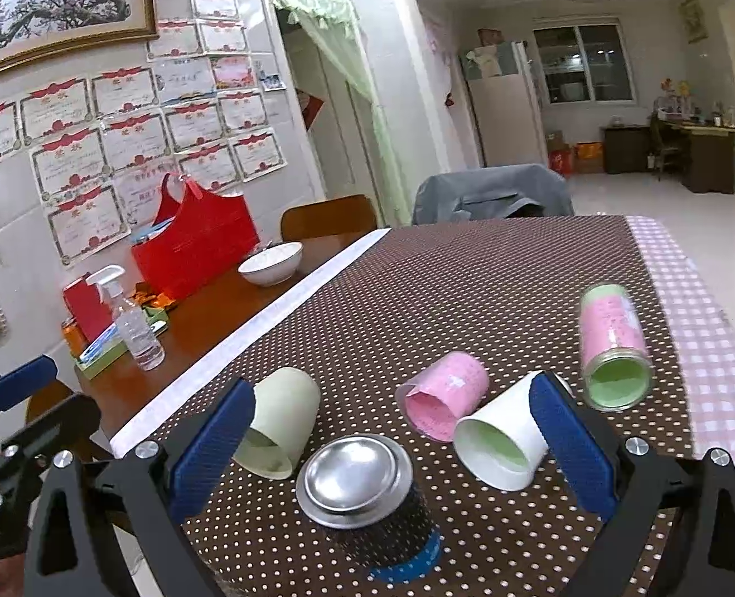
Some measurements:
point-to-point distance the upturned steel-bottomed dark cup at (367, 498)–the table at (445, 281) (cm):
45.4
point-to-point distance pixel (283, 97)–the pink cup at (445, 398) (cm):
169.9
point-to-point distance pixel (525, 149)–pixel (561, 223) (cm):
324.0
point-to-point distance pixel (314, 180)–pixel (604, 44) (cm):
449.8
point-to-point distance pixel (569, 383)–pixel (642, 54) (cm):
521.8
